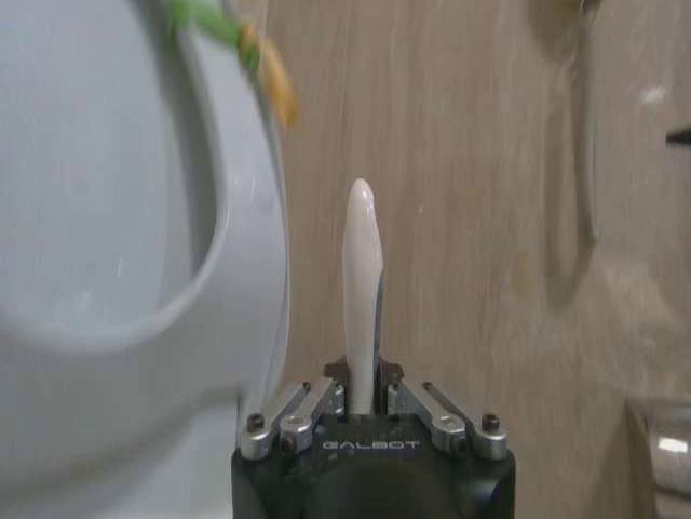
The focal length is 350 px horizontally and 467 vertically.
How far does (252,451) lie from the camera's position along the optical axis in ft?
0.41

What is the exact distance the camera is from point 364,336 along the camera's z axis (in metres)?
0.18

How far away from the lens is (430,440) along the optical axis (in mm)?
133
